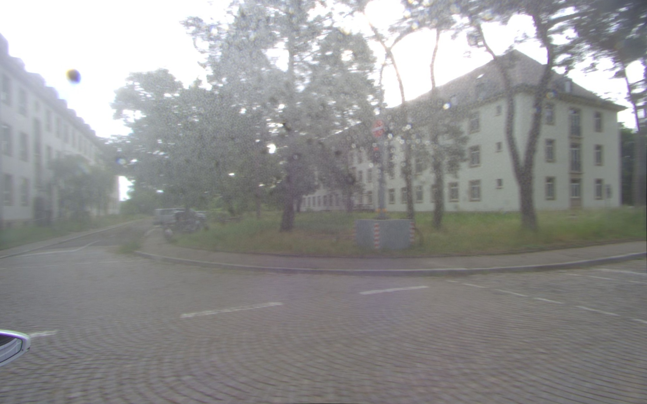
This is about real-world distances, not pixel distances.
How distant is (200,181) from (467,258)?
2276cm

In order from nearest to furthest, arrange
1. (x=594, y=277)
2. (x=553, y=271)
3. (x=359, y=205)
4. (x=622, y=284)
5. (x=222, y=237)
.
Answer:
(x=622, y=284)
(x=594, y=277)
(x=553, y=271)
(x=222, y=237)
(x=359, y=205)

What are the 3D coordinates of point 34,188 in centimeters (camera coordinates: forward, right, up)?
(2797, -2448, 160)

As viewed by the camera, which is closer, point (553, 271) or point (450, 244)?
point (553, 271)

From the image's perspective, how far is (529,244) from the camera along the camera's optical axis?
11315 mm

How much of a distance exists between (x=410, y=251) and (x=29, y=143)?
107 feet

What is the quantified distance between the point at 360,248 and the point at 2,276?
927cm

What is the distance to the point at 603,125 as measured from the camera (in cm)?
3585

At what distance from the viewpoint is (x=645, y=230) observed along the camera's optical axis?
46.7ft

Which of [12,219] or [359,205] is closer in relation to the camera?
[12,219]

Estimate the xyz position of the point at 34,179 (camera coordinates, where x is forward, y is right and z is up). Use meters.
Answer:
(27.98, -24.51, 2.29)

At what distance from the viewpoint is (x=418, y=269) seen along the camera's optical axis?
823 centimetres

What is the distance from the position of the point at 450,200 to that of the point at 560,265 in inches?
1224

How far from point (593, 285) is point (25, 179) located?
1418 inches

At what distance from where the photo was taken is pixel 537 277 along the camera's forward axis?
7.40m

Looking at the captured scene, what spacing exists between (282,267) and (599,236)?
12.6m

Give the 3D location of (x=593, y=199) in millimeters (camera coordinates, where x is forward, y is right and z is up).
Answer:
(34988, 28527, 892)

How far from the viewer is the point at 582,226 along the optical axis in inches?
513

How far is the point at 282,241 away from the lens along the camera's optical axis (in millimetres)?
12558

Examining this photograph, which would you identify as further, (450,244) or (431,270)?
(450,244)

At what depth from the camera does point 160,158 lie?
85.5 ft

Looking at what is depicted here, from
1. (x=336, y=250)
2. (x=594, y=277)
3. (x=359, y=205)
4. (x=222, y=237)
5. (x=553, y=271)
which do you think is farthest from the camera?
(x=359, y=205)

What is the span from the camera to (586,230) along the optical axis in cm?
1278
